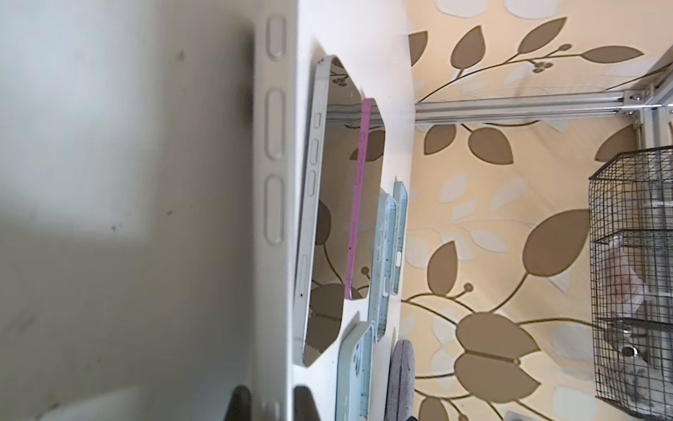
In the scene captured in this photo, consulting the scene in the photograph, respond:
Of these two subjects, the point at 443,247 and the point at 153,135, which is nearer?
the point at 153,135

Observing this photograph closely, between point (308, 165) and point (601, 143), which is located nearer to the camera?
point (308, 165)

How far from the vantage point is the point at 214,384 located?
10.8 cm

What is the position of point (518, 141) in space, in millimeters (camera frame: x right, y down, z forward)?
(372, -137, 823)

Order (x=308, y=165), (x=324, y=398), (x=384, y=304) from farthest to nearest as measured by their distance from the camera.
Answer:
(x=384, y=304)
(x=324, y=398)
(x=308, y=165)

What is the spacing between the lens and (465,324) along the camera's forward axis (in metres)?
0.763

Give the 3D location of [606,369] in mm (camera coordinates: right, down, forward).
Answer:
(406, 229, 627)

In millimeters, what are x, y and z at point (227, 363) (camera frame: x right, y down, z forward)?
(-37, 49, 114)

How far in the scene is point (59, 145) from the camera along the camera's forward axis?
5.3 centimetres

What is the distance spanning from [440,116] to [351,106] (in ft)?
2.227

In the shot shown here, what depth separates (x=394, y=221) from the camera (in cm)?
51.8

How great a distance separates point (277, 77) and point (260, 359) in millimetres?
52

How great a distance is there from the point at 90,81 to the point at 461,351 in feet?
2.632

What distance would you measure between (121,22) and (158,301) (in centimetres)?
5.9

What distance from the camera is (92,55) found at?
0.057m

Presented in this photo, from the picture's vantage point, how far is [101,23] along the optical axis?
59 millimetres

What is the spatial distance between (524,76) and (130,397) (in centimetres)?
82.0

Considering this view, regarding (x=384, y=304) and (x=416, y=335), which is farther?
(x=416, y=335)

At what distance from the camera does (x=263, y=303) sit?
0.068 meters

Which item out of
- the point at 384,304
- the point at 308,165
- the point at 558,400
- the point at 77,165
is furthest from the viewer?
the point at 558,400

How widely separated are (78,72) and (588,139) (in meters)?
0.914

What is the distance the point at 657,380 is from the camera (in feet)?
1.808

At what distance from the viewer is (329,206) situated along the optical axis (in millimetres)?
200
